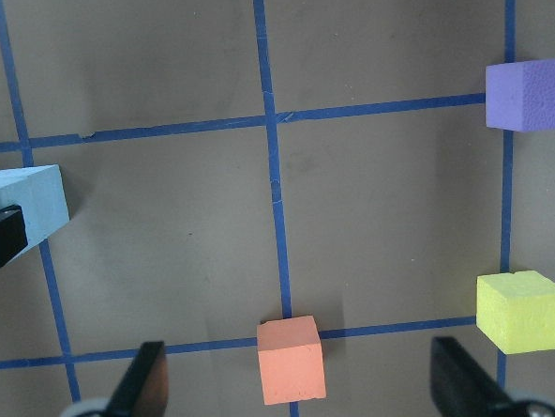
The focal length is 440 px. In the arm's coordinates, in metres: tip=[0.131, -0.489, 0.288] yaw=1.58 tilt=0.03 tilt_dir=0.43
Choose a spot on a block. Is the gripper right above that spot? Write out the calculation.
Block: pixel (290, 348)
Where the gripper would land: (271, 208)
Gap right in the image ≈ 0.013 m
Gap up in the image ≈ -0.130 m
Image right, in the arm's axes = (cos(yaw), sin(yaw)) = (cos(1.58), sin(1.58)) = (-0.009, 1.000)
Image up, in the arm's axes = (-sin(yaw), cos(yaw)) = (-1.000, -0.009)
Move = gap right × image right + gap up × image up = 0.013 × (-0.009, 1.000) + (-0.130) × (-1.000, -0.009) = (0.130, 0.014) m
Target = tip + move = (0.131, -0.489) + (0.130, 0.014) = (0.261, -0.475) m
Length of the move = √(0.130² + 0.014²) = 0.131 m
Lined up (within 0.02 m)? 0.131 ≥ 0.02, so no
